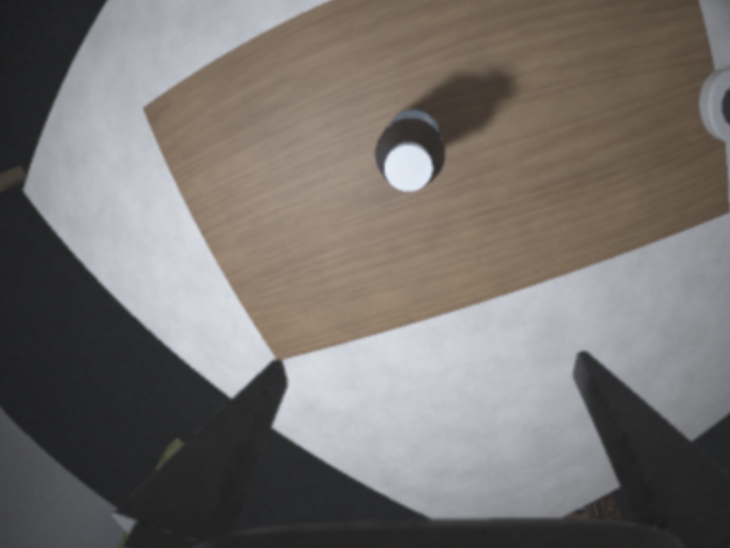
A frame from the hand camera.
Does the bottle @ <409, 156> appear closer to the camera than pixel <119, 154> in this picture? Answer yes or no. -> Yes.
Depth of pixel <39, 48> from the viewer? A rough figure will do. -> ~120 cm.
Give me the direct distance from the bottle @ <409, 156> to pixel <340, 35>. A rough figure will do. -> ~20 cm.
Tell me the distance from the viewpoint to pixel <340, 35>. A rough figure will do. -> ~35 cm.
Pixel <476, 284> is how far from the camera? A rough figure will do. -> ~46 cm.
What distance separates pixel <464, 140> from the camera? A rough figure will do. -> ~38 cm.
